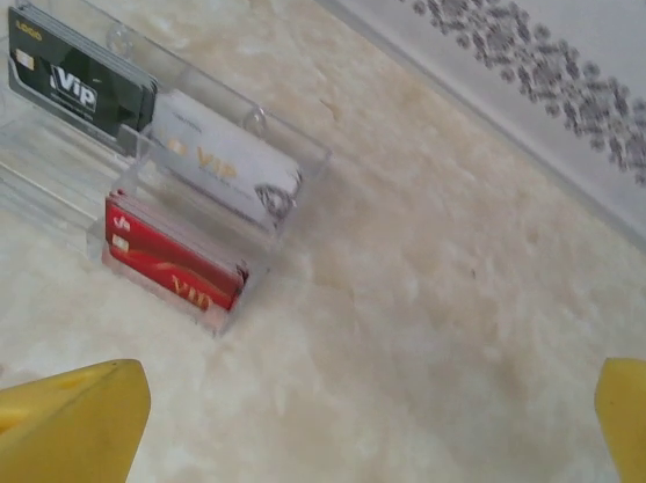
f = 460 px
**How much more must the gripper move forward for its fingers to be level with the red credit card at 155,254? Tell me briefly.**
0.164 metres along the approach axis.

**L/R offset to the black credit card at 60,71 from the tips? Tell me briefly.**
Looks like 0.179 metres to the left.

**which way to nudge the arm for the red credit card at 155,254, left or right
Tell me briefly.**
I'd say left.

**How much more forward travel do the fingers need to be level with the black credit card at 60,71? Tell me briefly.**
About 0.201 metres, forward only.

